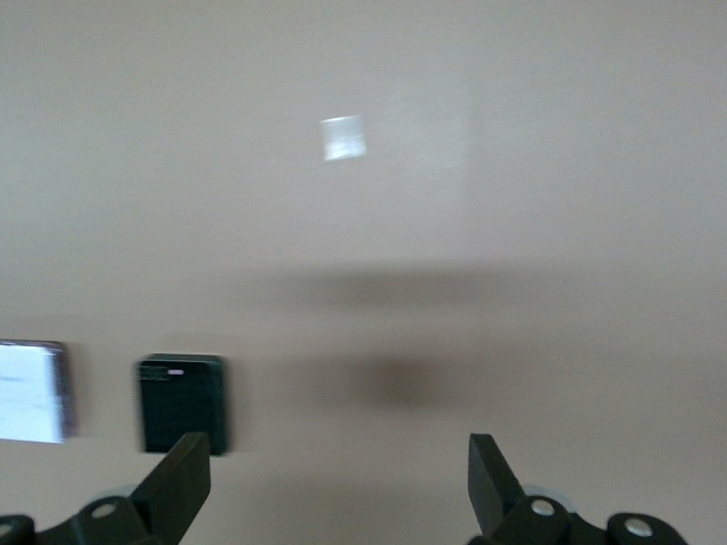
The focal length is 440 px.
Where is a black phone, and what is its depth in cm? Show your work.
Location: (183, 404)
Endpoints: (139, 404), (230, 404)
Size in pixels = 230 − 139 = 91 px
Actual size ≈ 7.5 cm
Depth = focal length × actual size ÷ size in pixels = 440 × 7.5 ÷ 91 = 36.3 cm
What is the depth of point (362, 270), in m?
0.341
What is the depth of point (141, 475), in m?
0.390
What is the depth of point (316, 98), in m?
0.323
